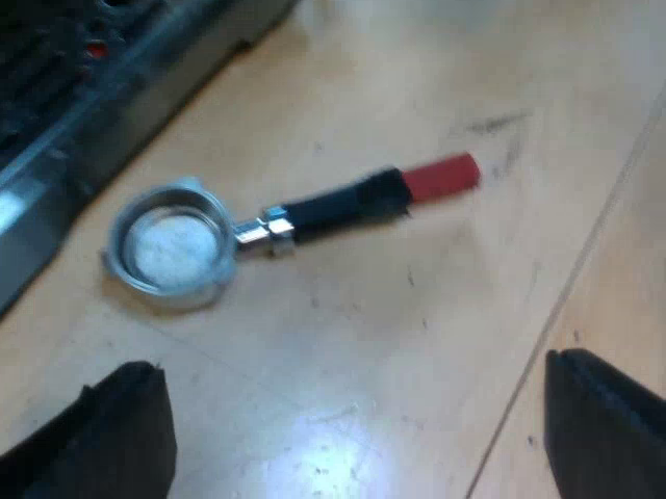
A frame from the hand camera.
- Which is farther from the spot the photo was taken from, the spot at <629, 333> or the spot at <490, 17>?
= spot at <490, 17>
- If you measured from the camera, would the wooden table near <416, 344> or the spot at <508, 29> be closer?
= wooden table near <416, 344>
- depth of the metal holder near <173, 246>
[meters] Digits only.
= 0.320
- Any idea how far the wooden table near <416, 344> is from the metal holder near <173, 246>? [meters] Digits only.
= 0.138
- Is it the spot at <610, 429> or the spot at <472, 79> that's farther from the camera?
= spot at <472, 79>
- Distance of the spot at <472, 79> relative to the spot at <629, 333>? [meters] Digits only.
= 0.194
